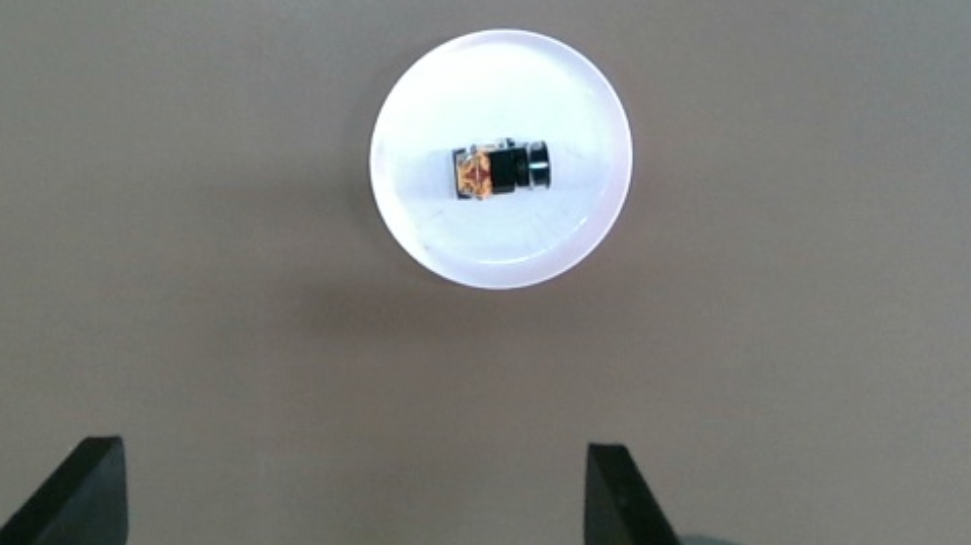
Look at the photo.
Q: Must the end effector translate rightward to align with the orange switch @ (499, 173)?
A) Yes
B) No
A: A
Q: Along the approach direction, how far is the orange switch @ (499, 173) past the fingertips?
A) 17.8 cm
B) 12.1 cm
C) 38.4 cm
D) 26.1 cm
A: C
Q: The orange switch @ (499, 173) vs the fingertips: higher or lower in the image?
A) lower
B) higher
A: B
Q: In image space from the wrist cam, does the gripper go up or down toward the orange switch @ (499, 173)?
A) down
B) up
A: B
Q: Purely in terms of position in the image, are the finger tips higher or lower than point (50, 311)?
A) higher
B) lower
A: B
